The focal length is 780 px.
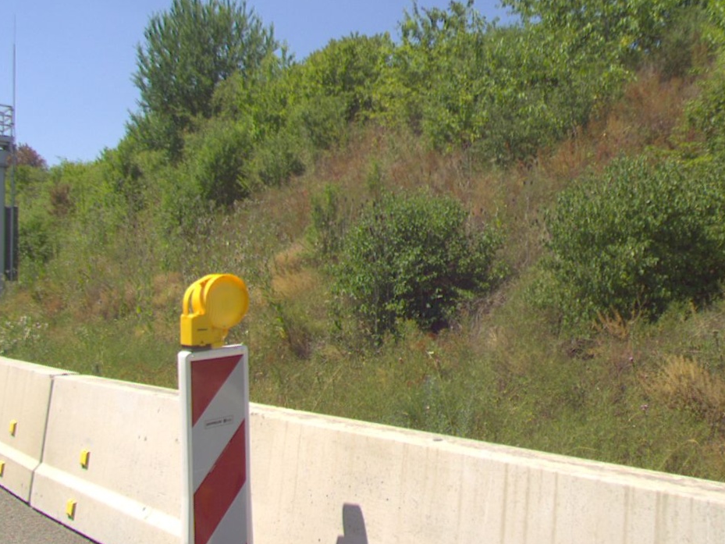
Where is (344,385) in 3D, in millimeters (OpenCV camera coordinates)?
(-200, 1326, 9313)

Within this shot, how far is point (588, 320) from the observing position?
822cm

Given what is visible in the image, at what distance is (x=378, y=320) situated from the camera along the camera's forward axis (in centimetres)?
1044

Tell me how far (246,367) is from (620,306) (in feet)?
17.3

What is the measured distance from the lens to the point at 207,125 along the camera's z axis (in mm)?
28428

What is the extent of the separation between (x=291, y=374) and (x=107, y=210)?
20.0 metres

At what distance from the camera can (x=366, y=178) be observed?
669 inches

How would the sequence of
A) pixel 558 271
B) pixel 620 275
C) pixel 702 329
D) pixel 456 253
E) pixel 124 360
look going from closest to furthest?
1. pixel 702 329
2. pixel 620 275
3. pixel 558 271
4. pixel 456 253
5. pixel 124 360

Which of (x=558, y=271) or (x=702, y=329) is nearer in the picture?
(x=702, y=329)

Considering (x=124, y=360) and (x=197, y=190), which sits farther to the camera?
(x=197, y=190)

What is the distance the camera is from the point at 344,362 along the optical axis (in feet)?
33.7

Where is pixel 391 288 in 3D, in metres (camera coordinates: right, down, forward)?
(0.40, 0.21, 10.50)

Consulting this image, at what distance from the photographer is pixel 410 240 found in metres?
10.6

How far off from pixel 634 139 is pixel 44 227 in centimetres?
2566

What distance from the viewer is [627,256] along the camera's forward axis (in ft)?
28.3

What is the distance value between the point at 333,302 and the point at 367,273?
0.70 metres

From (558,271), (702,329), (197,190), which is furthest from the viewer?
(197,190)

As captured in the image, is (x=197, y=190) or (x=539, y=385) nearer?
(x=539, y=385)

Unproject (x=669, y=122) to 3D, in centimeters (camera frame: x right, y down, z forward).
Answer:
(496, -233, 1226)

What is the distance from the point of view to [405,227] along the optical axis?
1055 centimetres

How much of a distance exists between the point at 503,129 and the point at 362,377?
655cm

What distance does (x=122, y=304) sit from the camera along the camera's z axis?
17481mm

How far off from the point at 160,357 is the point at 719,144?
9050mm
